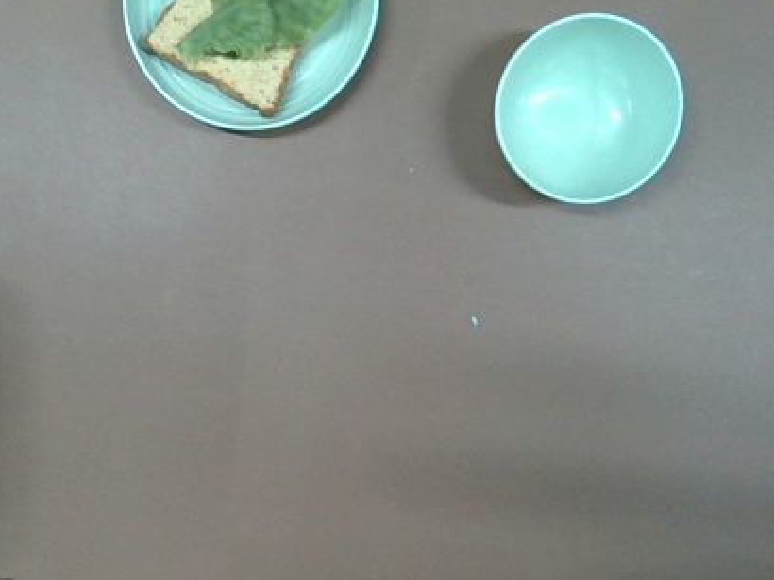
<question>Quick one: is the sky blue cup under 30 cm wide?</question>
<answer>yes</answer>
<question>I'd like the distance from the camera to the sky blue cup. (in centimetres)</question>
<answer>56.5 cm</answer>
